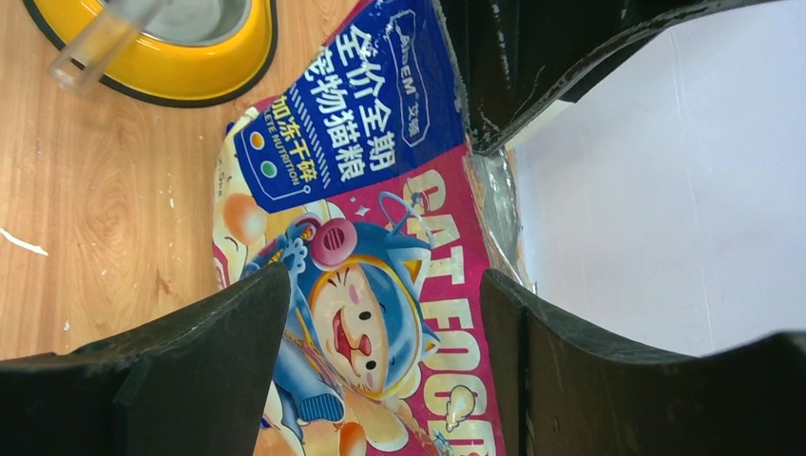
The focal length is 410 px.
Q1. How far ahead along the tool axis is the yellow double-bowl feeder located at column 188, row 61 from the TCP?
A1. 26.2 cm.

Q2. Which side would I find the yellow double-bowl feeder on relative to my fingers, left or right?
A2. Left.

